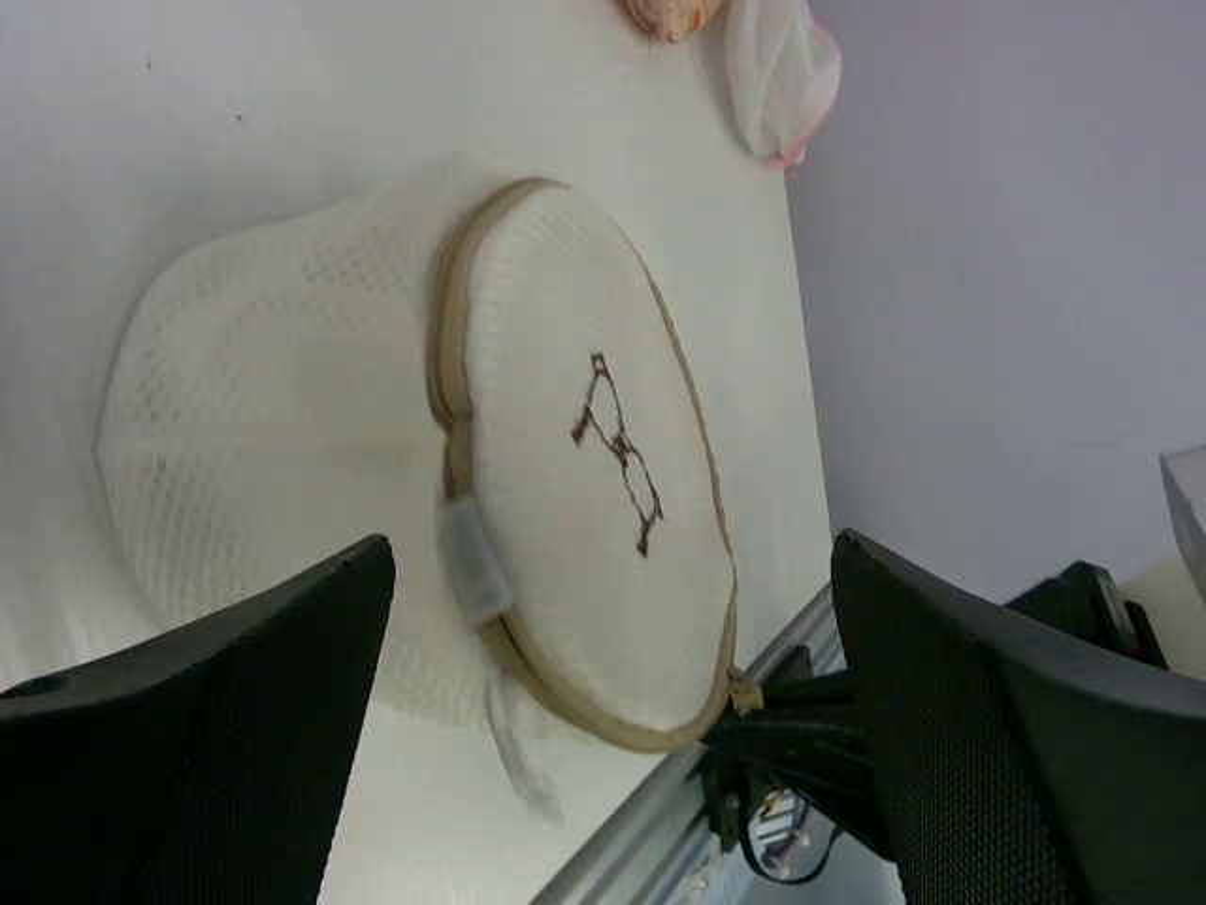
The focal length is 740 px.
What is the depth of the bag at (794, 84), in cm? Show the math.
True size ≈ 7.8 cm
Edges: (732, 84), (837, 84)
Size in pixels = 837 - 732 = 105 px
Depth = focal length * true size / size in pixels = 740 * 7.8 / 105 = 55.0 cm
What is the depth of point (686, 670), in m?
0.221
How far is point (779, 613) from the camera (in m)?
0.627
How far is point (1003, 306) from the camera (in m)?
0.682
